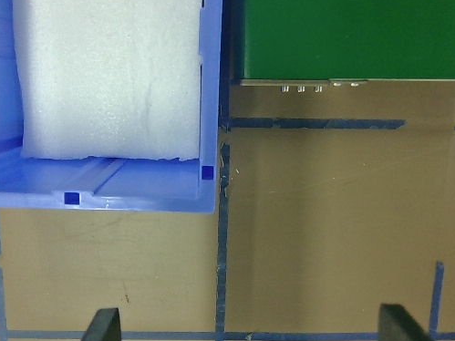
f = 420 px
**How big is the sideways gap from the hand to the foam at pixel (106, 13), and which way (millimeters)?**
110 left

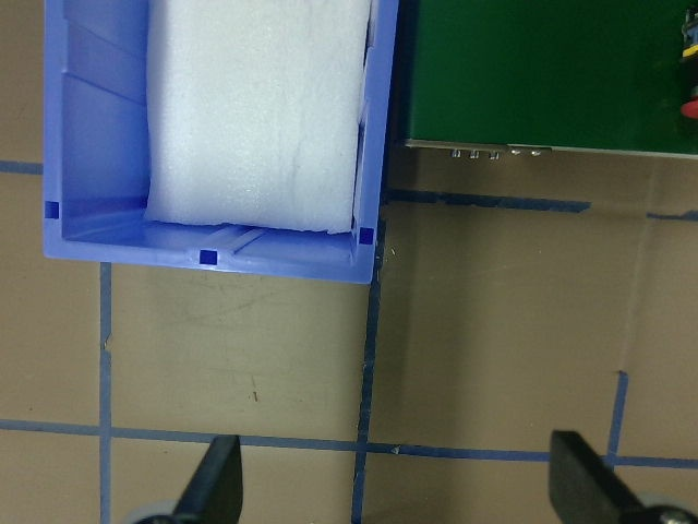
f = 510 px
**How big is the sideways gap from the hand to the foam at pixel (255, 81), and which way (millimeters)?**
90 left

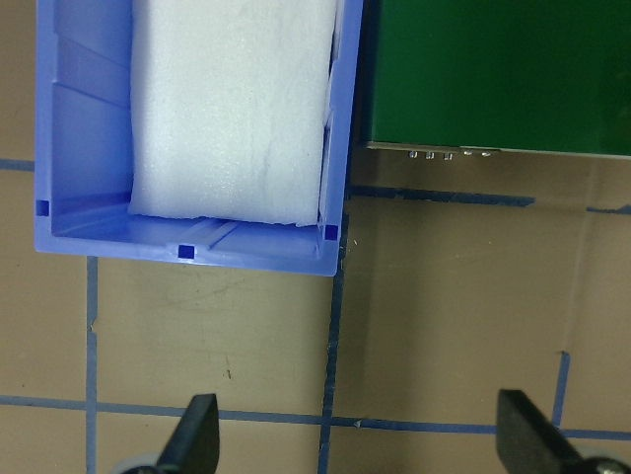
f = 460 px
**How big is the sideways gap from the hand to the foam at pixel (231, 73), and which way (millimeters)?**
89 left

